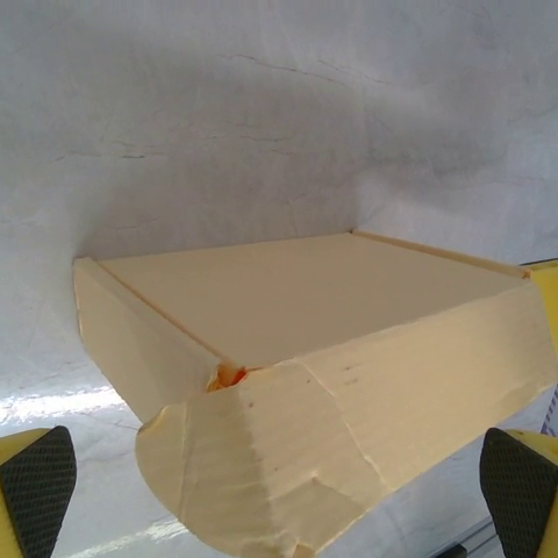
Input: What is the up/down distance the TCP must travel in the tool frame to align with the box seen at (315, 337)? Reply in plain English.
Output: 0.8 centimeters up in the tool frame.
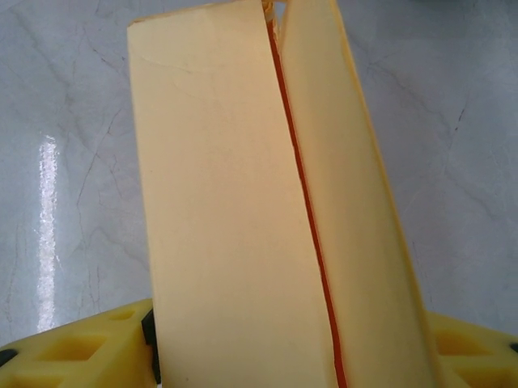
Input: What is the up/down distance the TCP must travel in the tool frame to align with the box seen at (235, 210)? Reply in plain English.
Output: 3.5 centimeters up in the tool frame.
